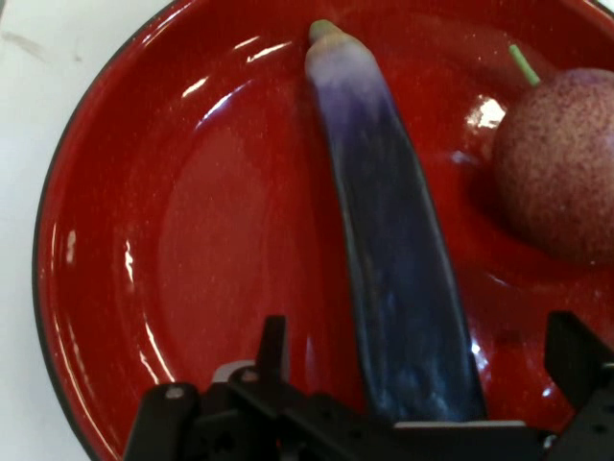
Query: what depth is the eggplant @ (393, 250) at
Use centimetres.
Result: approx. 19.4 cm
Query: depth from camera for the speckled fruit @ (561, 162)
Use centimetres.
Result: approx. 18.3 cm
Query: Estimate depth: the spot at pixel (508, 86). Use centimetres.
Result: approx. 24.5 cm
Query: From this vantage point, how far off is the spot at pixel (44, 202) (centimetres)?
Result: approx. 21.6 cm
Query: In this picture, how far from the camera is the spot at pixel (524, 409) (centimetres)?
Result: approx. 20.9 cm
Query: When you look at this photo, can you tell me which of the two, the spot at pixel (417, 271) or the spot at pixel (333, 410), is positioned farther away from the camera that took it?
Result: the spot at pixel (417, 271)
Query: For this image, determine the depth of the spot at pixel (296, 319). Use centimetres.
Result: approx. 22.7 cm
